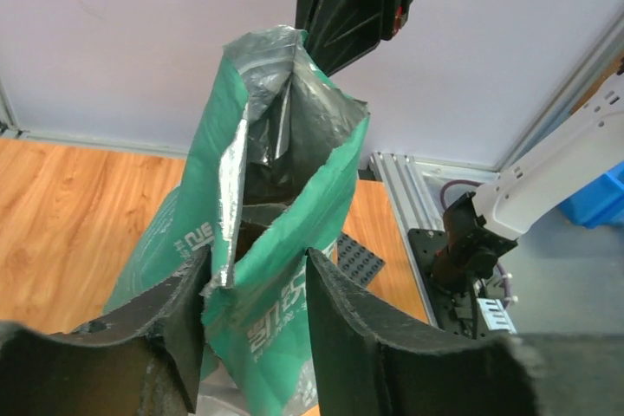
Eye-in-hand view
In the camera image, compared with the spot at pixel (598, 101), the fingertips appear lower.
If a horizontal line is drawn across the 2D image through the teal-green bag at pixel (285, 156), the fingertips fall below it.
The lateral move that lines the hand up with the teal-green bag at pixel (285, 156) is 12 millimetres right.
